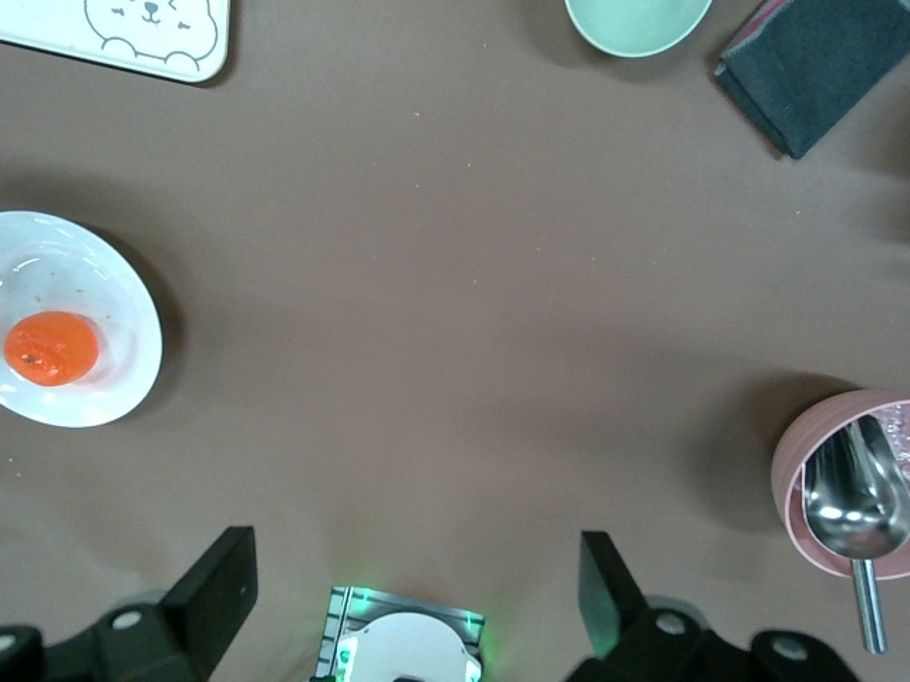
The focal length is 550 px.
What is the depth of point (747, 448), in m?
0.60
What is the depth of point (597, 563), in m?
0.13
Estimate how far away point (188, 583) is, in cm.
12.0
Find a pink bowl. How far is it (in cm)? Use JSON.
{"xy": [839, 411], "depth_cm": 51.4}
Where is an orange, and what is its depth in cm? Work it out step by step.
Pixel: (51, 347)
Endpoints: (51, 311), (51, 385)
Size in pixels = 385 − 311 = 74 px
Actual size ≈ 7.4 cm
Depth = focal length × actual size ÷ size in pixels = 550 × 7.4 ÷ 74 = 55.0 cm
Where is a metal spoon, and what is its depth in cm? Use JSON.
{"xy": [855, 486], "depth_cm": 54.0}
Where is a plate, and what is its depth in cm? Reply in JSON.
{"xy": [59, 266], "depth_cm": 55.2}
